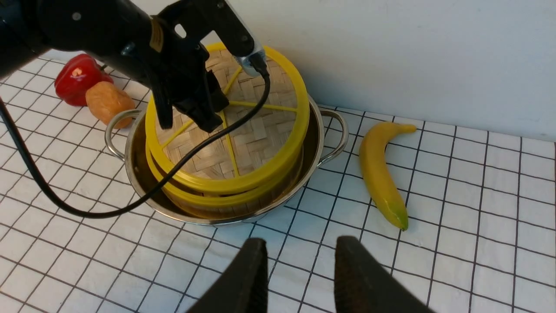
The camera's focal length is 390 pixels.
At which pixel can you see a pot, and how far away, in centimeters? (x=319, y=131), 54.0 centimeters
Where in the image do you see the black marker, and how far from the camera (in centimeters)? No black marker in view, so I can't say.
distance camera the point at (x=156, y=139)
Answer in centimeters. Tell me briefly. Approximately 50.8 centimeters.
